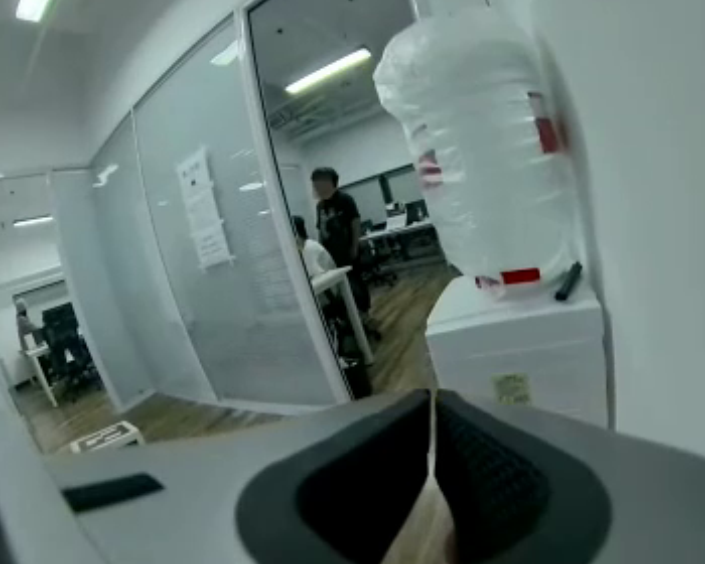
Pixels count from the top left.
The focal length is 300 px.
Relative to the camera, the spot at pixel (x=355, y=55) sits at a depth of 2.8 m.
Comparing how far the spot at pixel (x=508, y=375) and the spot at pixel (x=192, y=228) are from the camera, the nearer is the spot at pixel (x=508, y=375).
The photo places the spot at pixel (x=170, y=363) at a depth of 2.6 m.
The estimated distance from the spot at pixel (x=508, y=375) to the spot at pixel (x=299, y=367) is 1.5 m.
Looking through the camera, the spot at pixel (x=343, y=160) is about 4.4 m away.
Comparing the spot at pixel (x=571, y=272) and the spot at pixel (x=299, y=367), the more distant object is the spot at pixel (x=299, y=367).
